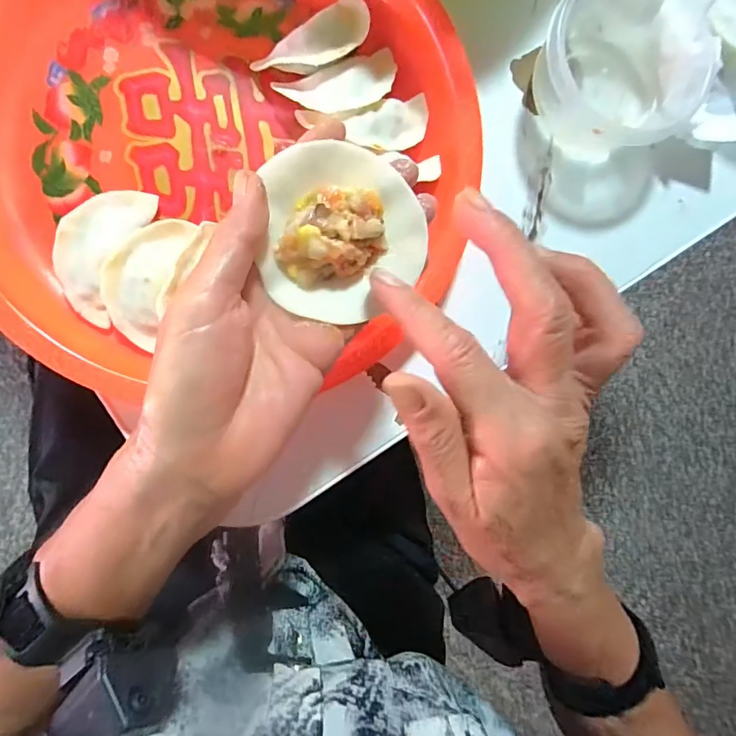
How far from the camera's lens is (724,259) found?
42.09 inches

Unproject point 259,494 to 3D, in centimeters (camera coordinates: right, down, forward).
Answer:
(-6.7, 7.7, 28.7)

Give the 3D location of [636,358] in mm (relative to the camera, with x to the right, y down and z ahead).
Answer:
(579, -21, 1073)

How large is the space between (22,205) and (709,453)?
4.157ft

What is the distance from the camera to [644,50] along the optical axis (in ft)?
1.04

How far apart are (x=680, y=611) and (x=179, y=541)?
4.006 ft

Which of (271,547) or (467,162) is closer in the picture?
(467,162)

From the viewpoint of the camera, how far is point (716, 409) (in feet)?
3.55

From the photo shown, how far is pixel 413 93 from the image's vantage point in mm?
293

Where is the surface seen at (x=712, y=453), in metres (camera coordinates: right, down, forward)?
(0.734, 0.181, 1.074)

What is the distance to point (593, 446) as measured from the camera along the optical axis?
1067 millimetres

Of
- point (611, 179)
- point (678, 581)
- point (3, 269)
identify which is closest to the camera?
point (3, 269)

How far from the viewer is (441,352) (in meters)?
0.18

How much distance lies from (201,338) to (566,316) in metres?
0.13

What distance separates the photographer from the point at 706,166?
34.2 cm

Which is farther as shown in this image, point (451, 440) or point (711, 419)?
point (711, 419)

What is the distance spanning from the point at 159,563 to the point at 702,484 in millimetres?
1191

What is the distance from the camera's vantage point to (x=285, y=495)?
0.29 m

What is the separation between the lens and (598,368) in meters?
0.18

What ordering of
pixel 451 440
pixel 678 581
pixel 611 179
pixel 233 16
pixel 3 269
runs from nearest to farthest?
pixel 451 440, pixel 3 269, pixel 233 16, pixel 611 179, pixel 678 581

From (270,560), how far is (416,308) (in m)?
0.24

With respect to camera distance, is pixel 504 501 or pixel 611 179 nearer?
pixel 504 501

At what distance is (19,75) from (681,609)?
4.463 feet
